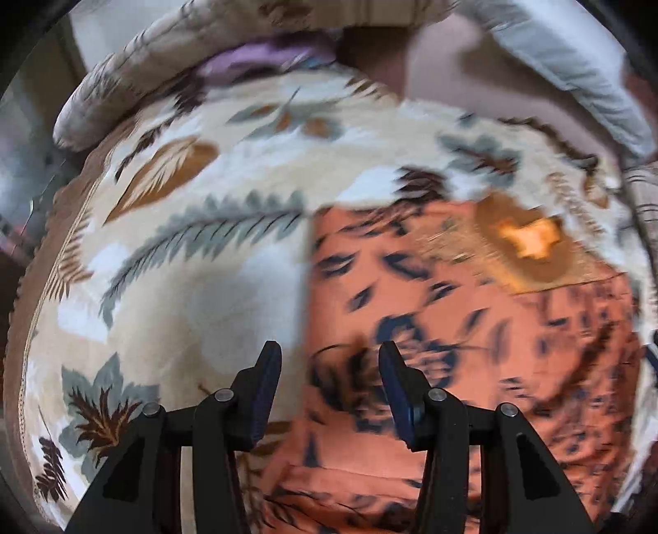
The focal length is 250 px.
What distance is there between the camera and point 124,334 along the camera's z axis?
0.528 ft

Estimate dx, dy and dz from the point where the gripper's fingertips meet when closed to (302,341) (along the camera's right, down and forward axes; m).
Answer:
(-0.017, 0.005, 0.037)

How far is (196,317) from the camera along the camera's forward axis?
0.17m

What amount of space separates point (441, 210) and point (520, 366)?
14.9cm

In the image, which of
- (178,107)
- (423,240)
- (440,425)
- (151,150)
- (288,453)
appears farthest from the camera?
(178,107)

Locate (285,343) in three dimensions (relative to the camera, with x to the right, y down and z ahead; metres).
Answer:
(-0.029, 0.041, 0.166)

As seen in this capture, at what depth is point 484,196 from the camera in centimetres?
21.8

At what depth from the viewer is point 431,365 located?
0.450 ft

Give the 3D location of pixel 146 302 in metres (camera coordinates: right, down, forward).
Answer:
(-0.154, 0.017, 0.174)

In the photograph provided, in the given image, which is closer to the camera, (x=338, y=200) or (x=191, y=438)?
(x=191, y=438)

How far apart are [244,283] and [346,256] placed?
0.258ft

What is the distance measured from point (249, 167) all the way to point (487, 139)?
1.120 feet

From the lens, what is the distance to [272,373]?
3.93 inches

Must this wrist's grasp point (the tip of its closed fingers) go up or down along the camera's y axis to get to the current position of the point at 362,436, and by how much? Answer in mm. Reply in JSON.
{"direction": "down", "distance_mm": 52}

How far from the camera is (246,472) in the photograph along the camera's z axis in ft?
0.41

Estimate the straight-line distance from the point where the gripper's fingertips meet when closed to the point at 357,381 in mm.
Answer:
28

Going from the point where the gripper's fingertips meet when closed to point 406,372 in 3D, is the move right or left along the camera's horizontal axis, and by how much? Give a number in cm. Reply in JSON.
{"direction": "right", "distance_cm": 3.1}

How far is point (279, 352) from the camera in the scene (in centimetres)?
11.3

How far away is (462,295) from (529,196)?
0.719 ft

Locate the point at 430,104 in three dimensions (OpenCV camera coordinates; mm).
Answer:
(164, -286, 305)

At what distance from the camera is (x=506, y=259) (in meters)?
0.19

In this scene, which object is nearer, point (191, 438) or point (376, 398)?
point (191, 438)

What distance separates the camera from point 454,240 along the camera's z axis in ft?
0.65

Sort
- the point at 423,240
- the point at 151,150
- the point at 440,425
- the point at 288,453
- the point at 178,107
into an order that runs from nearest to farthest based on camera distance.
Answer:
the point at 440,425, the point at 288,453, the point at 423,240, the point at 151,150, the point at 178,107

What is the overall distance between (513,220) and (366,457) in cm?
24.9

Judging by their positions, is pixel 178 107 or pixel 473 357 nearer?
pixel 473 357

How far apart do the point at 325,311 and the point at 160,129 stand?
1.269 feet
